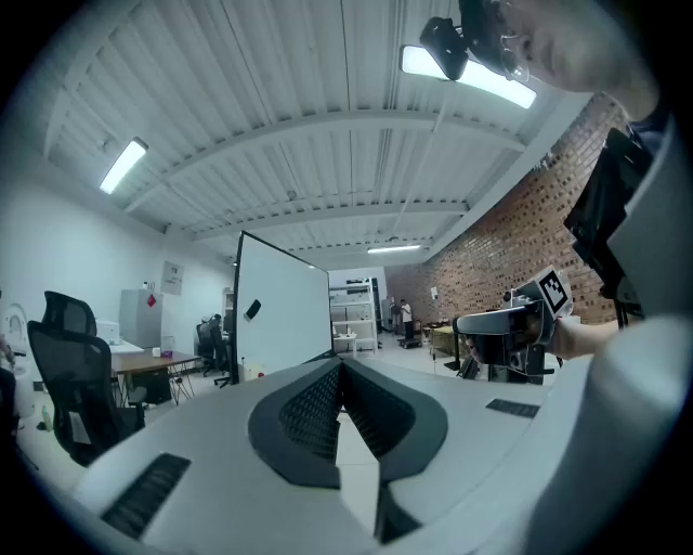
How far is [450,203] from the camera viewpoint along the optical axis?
2540 mm

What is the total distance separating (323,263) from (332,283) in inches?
23.84

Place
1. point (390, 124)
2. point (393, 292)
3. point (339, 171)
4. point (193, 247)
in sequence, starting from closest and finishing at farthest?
point (390, 124), point (339, 171), point (193, 247), point (393, 292)

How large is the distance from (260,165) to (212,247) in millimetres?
2929

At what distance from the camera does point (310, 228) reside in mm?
3261

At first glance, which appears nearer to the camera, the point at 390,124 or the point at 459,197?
the point at 390,124

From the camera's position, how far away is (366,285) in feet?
13.122

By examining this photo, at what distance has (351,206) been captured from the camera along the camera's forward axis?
2625mm

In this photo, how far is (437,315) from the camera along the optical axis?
12.666 feet

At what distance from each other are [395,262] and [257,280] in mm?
3844

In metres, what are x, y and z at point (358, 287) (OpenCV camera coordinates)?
(0.412, 0.373, 4.087)

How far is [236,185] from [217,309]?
3.026 meters

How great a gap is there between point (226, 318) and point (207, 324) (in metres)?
1.599

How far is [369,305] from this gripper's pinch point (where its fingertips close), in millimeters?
4000

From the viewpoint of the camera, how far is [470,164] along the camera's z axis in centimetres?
164.3

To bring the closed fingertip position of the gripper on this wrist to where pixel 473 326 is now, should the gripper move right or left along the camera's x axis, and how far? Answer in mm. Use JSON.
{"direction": "right", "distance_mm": 167}

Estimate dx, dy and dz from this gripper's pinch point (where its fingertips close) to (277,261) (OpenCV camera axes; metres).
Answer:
(-0.477, -0.135, 1.027)

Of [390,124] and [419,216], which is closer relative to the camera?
[390,124]

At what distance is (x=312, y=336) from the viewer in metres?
1.409

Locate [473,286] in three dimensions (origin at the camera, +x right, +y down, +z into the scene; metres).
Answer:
(2.413, 0.253, 2.533)

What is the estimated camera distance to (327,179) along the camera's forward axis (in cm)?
201.8

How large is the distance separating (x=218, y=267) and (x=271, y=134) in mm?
3679

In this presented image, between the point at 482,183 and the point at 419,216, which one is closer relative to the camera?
the point at 482,183

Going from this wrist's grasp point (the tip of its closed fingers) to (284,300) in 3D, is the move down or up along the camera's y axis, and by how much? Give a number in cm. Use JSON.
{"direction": "down", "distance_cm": 14.9}

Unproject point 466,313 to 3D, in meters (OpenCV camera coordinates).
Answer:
(2.464, 0.815, 2.759)

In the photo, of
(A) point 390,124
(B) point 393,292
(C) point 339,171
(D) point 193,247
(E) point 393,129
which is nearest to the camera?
(A) point 390,124

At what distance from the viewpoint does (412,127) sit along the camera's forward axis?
1126mm
